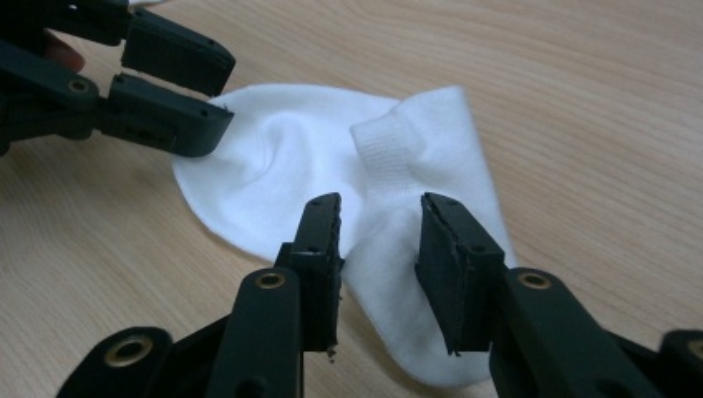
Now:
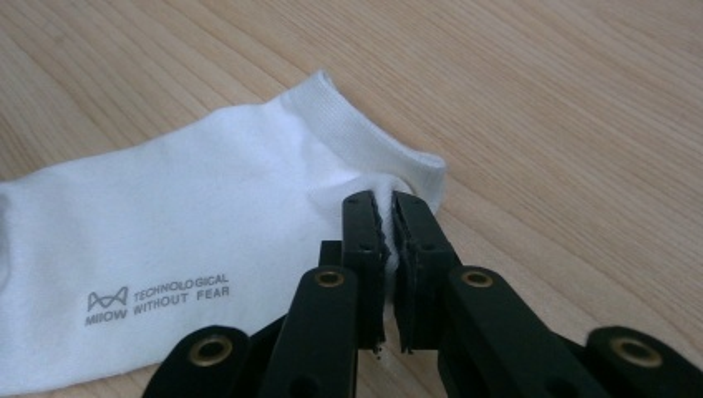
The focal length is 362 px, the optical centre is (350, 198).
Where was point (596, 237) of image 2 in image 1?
out of view
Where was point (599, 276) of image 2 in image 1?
out of view
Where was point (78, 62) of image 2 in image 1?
out of view
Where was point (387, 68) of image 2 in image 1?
out of view
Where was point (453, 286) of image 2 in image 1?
on the gripper
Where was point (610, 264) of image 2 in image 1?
out of view
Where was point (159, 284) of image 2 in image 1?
out of view
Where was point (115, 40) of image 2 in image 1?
out of view
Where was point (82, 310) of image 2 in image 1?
out of view
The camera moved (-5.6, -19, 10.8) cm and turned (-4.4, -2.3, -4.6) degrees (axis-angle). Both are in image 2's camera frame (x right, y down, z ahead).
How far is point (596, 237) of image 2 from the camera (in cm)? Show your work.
Match in image 1: out of view, so can't triangulate
Depth by eye ≈ 11.0 cm
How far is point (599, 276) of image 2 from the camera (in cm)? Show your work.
Match in image 1: out of view, so can't triangulate
Depth by eye ≈ 10.5 cm
